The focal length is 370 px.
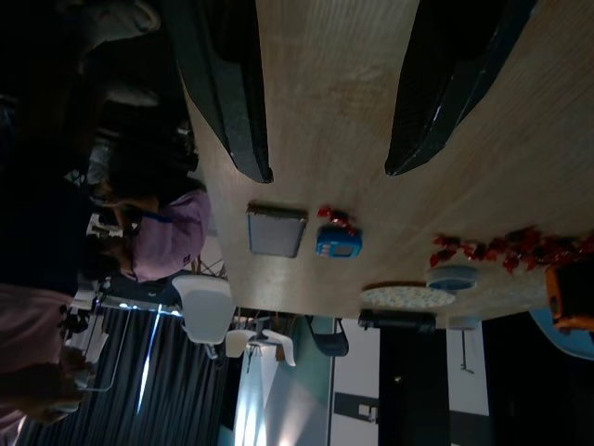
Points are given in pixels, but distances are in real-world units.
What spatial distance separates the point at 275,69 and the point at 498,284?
1.933 feet

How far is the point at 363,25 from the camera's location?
19.7 cm

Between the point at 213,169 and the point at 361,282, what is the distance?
0.467 meters

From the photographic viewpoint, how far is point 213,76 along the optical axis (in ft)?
0.222

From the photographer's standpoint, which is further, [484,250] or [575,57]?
[484,250]

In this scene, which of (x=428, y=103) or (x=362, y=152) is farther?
(x=362, y=152)

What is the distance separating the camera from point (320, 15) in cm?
19.4

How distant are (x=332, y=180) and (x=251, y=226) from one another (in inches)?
6.16

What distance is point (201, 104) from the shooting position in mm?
74

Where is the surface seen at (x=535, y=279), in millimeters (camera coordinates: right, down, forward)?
(382, 79, 586)

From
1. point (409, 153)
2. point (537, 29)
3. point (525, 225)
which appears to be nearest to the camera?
point (409, 153)

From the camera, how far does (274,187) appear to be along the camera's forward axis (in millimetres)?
388

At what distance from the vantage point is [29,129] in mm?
926

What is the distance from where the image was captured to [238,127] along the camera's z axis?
0.078 m

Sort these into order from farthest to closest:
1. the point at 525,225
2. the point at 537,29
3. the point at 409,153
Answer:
the point at 525,225 → the point at 537,29 → the point at 409,153

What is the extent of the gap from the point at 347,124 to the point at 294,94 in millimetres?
48

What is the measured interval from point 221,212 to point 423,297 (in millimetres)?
513

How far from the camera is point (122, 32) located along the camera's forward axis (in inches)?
40.47

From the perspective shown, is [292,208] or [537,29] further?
[292,208]

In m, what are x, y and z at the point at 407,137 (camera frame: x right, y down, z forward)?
(0.028, -0.023, 0.093)

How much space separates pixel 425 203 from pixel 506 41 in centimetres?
34.5

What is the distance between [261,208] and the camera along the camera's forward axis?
1.451 ft

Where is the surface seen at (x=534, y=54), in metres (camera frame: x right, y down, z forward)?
(0.130, -0.096, 0.200)
